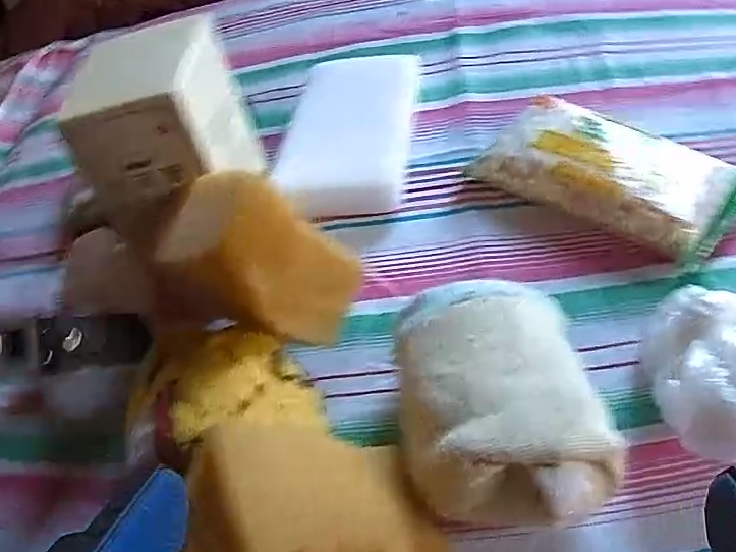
If the white block at x=352, y=131 and the white plastic ball at x=719, y=376 were both measured, the longer would be the white block.
In this photo, the way the rolled cream towel at x=500, y=406 must go, left or right, to reach the white plastic ball at x=719, y=376 is right.
Relative to the white plastic ball at x=719, y=376, the white block at x=352, y=131 in camera depth is farther.
To reach the white block at x=352, y=131, the white plastic ball at x=719, y=376 would have to move horizontally in the image, toward the left.
toward the white block at x=352, y=131, the camera-relative depth direction for the rolled cream towel at x=500, y=406: farther
Vertical direction in the photo, the rolled cream towel at x=500, y=406 to the white block at x=352, y=131: up.
The vertical direction in the picture that takes the white plastic ball at x=719, y=376 to the white block at x=352, y=131 is up.
